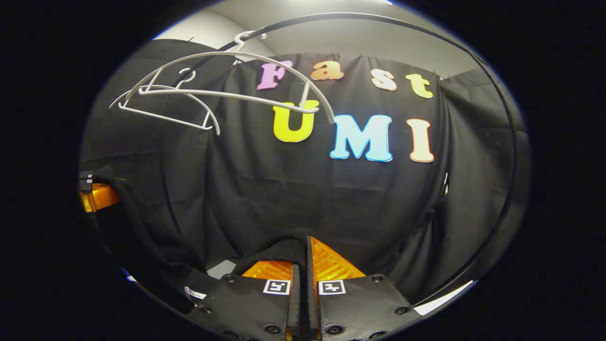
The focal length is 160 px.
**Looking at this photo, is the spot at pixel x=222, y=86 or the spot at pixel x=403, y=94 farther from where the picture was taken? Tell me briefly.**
The spot at pixel x=222, y=86, by depth.

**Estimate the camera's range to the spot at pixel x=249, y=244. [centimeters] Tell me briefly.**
97.9 centimetres or so.

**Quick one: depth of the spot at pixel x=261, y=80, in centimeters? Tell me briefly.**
Somewhere near 93.6 centimetres.

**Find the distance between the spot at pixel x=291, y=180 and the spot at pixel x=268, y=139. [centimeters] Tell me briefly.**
Close to 33.3 centimetres.

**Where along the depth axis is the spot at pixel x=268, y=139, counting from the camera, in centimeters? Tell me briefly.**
I'd estimate 93.3 centimetres.

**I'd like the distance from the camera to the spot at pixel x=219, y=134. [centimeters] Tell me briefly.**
98.0 centimetres, roughly.

